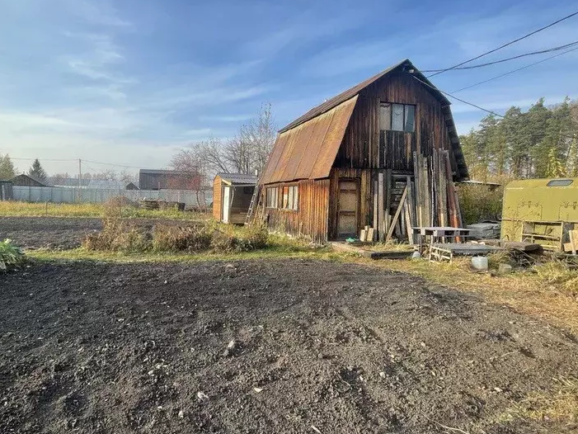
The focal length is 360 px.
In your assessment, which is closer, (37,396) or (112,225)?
(37,396)

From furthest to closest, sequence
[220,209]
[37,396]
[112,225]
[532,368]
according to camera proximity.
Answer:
1. [220,209]
2. [112,225]
3. [532,368]
4. [37,396]

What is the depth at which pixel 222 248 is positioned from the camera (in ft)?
37.2

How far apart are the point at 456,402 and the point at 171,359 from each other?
2633 millimetres

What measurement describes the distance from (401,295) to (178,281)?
165 inches

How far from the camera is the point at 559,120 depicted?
130ft

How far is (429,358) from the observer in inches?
163

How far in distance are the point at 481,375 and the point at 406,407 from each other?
1147 millimetres

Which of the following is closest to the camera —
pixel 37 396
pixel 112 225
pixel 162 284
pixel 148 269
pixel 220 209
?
pixel 37 396

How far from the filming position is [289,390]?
10.6 feet

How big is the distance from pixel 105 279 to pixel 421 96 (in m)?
12.5

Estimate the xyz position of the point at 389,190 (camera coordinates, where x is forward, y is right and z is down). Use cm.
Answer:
(1359, 349, -96)

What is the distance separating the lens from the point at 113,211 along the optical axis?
12702mm

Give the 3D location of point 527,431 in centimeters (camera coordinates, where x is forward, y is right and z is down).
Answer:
(289, 170, 156)

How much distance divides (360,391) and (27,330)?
3.87 m

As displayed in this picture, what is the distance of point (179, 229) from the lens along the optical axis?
37.3 ft

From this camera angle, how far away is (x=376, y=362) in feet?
12.8

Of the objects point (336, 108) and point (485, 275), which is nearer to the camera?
point (485, 275)

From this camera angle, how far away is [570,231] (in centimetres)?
946

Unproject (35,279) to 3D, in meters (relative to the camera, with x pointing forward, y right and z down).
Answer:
(6.60, -5.03, 1.24)

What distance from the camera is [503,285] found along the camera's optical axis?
7.87 m

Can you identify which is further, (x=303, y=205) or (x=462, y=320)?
(x=303, y=205)

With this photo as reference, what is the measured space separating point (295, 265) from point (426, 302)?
155 inches
